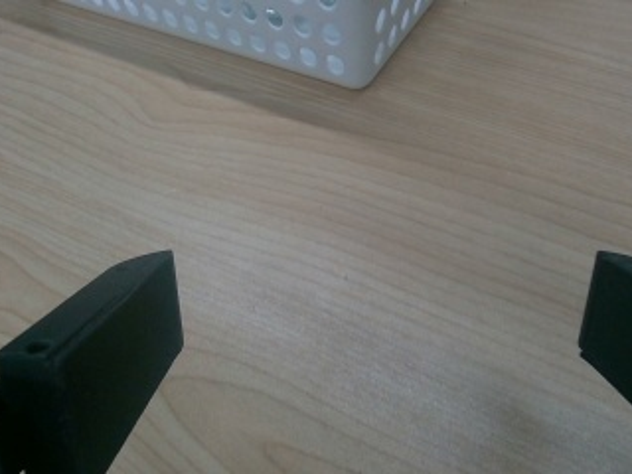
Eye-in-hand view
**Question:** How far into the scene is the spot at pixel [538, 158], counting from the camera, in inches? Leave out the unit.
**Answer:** 6.5

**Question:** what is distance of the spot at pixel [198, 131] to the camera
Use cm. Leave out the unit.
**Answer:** 19.9

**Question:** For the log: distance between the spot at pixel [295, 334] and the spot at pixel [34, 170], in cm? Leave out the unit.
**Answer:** 14.7

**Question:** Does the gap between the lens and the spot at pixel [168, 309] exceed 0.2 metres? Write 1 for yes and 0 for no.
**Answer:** 0

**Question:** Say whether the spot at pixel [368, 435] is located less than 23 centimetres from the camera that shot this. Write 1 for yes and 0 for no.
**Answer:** 1

